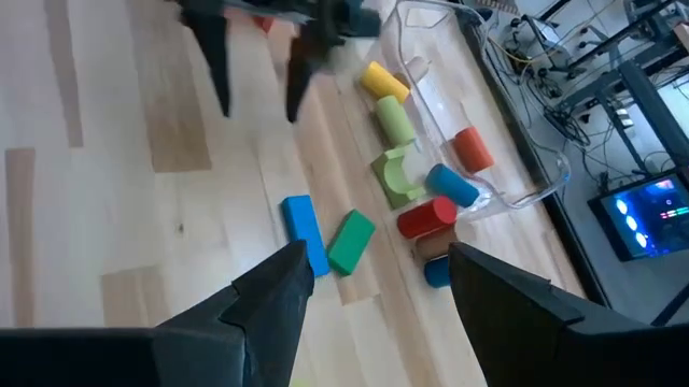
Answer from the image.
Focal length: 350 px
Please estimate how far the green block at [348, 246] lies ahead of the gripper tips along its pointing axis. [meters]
0.193 m.
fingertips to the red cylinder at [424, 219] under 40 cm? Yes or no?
Yes.
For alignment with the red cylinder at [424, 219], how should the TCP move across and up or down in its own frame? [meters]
Right: 0.065 m, down: 0.092 m.
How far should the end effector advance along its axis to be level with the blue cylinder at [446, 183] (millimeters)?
295 mm.
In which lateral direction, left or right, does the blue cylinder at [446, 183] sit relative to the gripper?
Right.
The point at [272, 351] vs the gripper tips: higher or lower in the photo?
Lower.
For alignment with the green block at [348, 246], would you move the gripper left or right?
Left.
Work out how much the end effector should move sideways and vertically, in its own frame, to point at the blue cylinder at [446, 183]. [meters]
Right: 0.103 m, down: 0.075 m.
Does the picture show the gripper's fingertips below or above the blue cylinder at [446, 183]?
Below.
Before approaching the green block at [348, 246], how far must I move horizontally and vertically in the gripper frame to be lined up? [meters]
Left: 0.013 m, down: 0.104 m.
